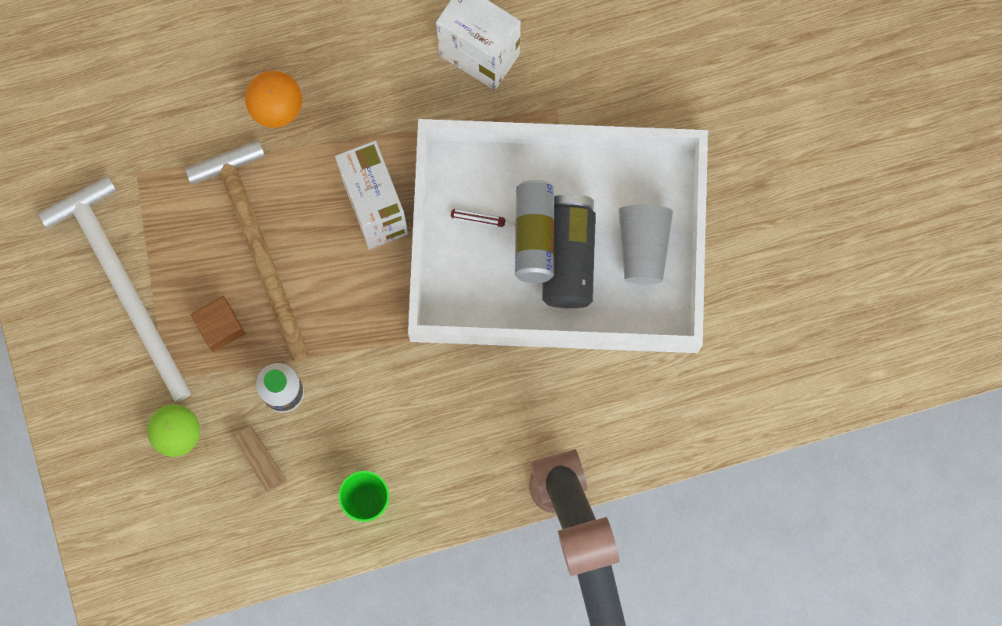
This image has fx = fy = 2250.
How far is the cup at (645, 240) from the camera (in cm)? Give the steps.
Actual span ≈ 10.7 cm
Edge pixels: (645, 205), (645, 283)
Span in pixels = 283 - 205 = 78 px
Depth = focal length · actual span / span in pixels = 2250 · 10.7 / 78 = 308.7 cm
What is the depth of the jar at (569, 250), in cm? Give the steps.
Actual span ≈ 15.7 cm
Edge pixels: (567, 308), (571, 194)
Span in pixels = √((571 - 567)² + (308 - 194)²) = 114 px
Depth = focal length · actual span / span in pixels = 2250 · 15.7 / 114 = 309.9 cm
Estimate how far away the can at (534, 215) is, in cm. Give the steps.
Actual span ≈ 14.1 cm
Edge pixels: (534, 282), (535, 180)
Span in pixels = √((535 - 534)² + (282 - 180)²) = 102 px
Depth = focal length · actual span / span in pixels = 2250 · 14.1 / 102 = 311.0 cm
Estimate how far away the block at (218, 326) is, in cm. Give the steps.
Actual span ≈ 5.9 cm
Edge pixels: (207, 305), (228, 343)
Span in pixels = √((228 - 207)² + (343 - 305)²) = 43 px
Depth = focal length · actual span / span in pixels = 2250 · 5.9 / 43 = 308.7 cm
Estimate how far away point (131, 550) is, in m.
3.08
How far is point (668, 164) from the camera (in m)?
3.17
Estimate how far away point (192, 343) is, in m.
3.13
